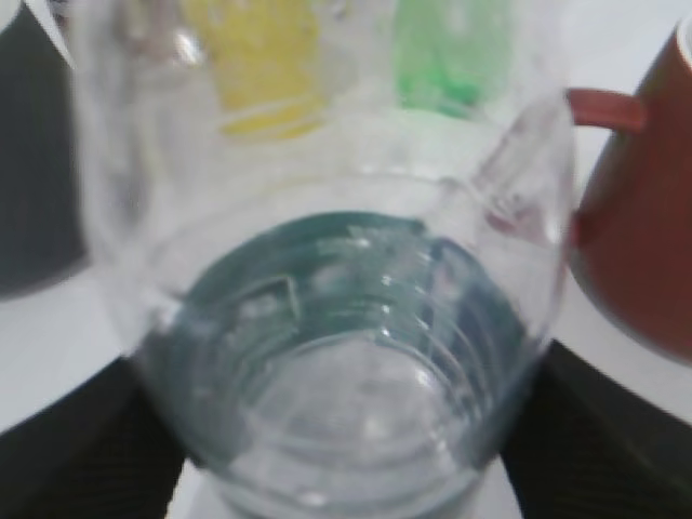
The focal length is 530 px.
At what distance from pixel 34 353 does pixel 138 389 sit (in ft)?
0.39

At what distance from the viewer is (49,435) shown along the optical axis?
2.87 inches

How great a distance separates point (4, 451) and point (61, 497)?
12 mm

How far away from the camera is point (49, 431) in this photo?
0.242 feet

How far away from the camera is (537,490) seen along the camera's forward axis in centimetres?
9.4

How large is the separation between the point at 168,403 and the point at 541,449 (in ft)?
0.23

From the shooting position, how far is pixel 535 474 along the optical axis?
95 millimetres

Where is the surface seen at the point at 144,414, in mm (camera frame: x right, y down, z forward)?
(-34, 30, 90)

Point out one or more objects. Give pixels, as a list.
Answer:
- red-brown mug (649, 195)

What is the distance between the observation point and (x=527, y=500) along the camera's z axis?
9.9 cm

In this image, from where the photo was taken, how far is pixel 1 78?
15.2 centimetres

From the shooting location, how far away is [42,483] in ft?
0.20

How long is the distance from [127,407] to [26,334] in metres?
0.13

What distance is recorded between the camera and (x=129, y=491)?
0.09 m

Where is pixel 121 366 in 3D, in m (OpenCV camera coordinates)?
(-0.040, 0.022, 0.094)
